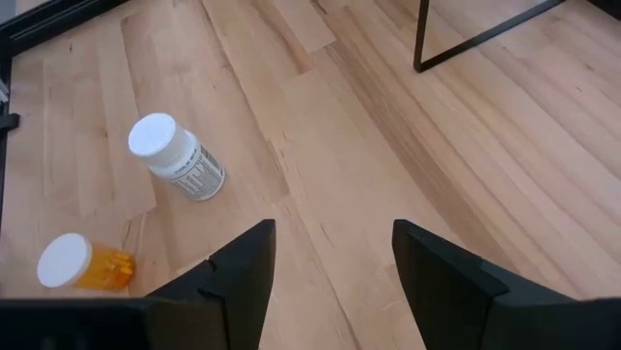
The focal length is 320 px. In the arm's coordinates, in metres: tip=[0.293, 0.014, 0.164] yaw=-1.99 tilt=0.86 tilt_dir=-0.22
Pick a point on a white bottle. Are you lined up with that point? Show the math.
White bottle: pixel (167, 146)
Where the gripper would land if lowered straight down: (368, 295)
Offset right in the image ≈ -0.149 m
Offset up in the image ≈ 0.106 m
Image right, in the arm's axes = (cos(yaw), sin(yaw)) = (cos(-1.99), sin(-1.99)) = (-0.407, -0.913)
Image up, in the arm's axes = (-sin(yaw), cos(yaw)) = (0.913, -0.407)
Move = offset right × image right + offset up × image up = -0.149 × (-0.407, -0.913) + 0.106 × (0.913, -0.407) = (0.157, 0.093) m
New position = tip + move = (0.293, 0.014) + (0.157, 0.093) = (0.450, 0.107) m
Length of the move = √(0.157² + 0.093²) = 0.182 m
Lined up (within 0.02 m)? 0.182 ≥ 0.02, so no
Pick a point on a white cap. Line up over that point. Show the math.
White cap: pixel (68, 253)
Where the gripper would land if lowered straight down: (368, 295)
Offset right in the image ≈ -0.242 m
Offset up in the image ≈ 0.029 m
Image right, in the arm's axes = (cos(yaw), sin(yaw)) = (cos(-1.99), sin(-1.99)) = (-0.407, -0.913)
Image up, in the arm's axes = (-sin(yaw), cos(yaw)) = (0.913, -0.407)
Move = offset right × image right + offset up × image up = -0.242 × (-0.407, -0.913) + 0.029 × (0.913, -0.407) = (0.125, 0.209) m
New position = tip + move = (0.293, 0.014) + (0.125, 0.209) = (0.418, 0.223) m
Length of the move = √(0.125² + 0.209²) = 0.244 m
Lined up to begin with (within 0.02 m)? 0.244 ≥ 0.02, so no
